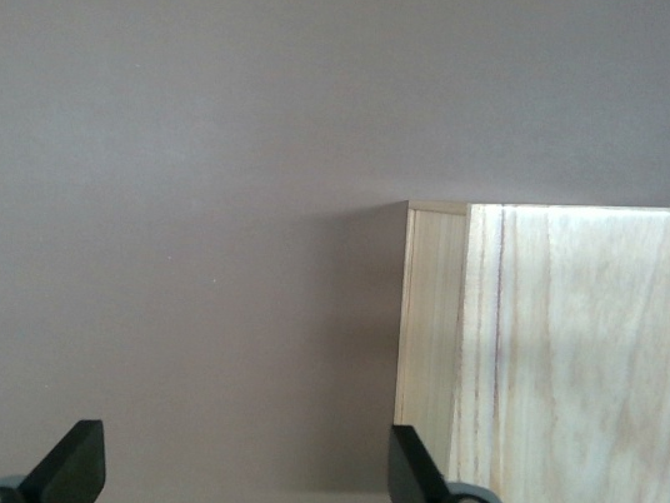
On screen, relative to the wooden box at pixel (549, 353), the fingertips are lower.
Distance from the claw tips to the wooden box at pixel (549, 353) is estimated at 37 centimeters.
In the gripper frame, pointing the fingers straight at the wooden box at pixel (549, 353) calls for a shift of 25 centimeters to the right and 4 centimeters down.
